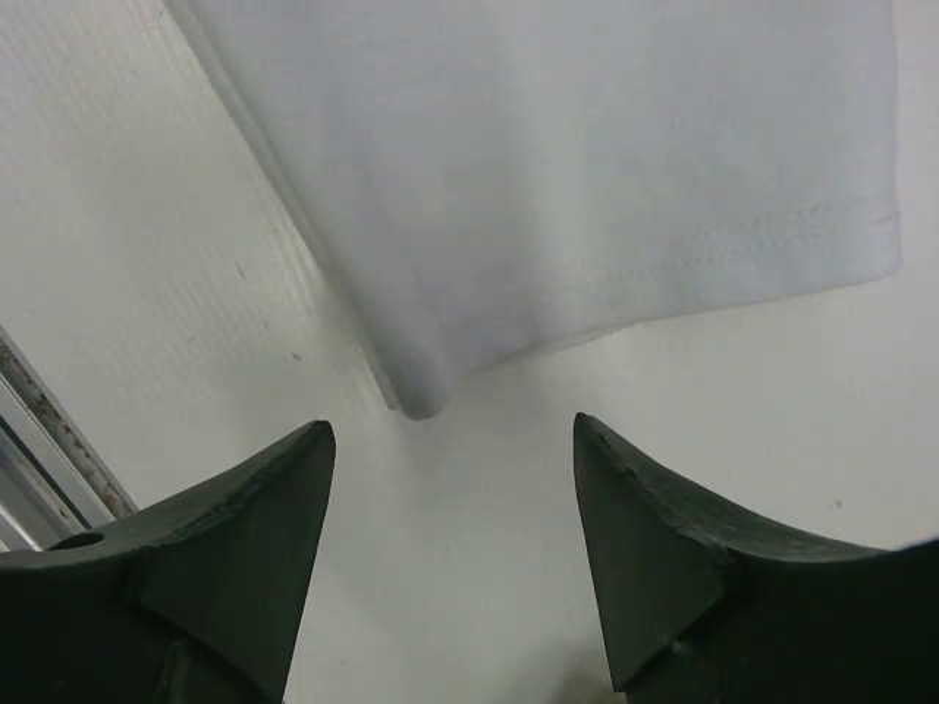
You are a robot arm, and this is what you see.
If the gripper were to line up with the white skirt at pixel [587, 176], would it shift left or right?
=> Should be right.
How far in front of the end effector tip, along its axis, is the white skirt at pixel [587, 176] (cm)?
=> About 5.7 cm.
